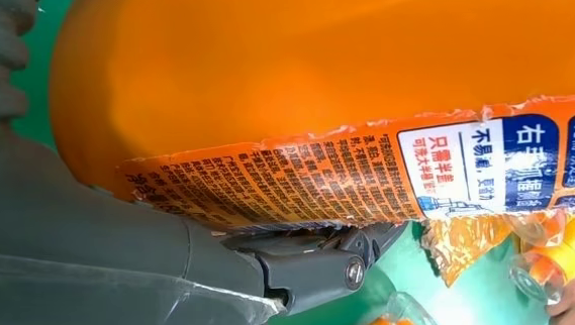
Q: Looking at this photo, what's the depth of pixel 35,68 in meters? Just the number.
A: 0.212
Q: How far does pixel 570,245 lie from the point of view of this shot in meters? Just the number.
A: 0.480
Q: Distance of pixel 535,225 from the lens in meters? Just the number.
A: 0.399
Q: Work out how far pixel 461,228 is from the camera's viewpoint. Measure in meters. Just the number.
A: 0.435
Q: How much distance lies between pixel 35,68 and pixel 535,225, point to point in meters? Just the number.
A: 0.415
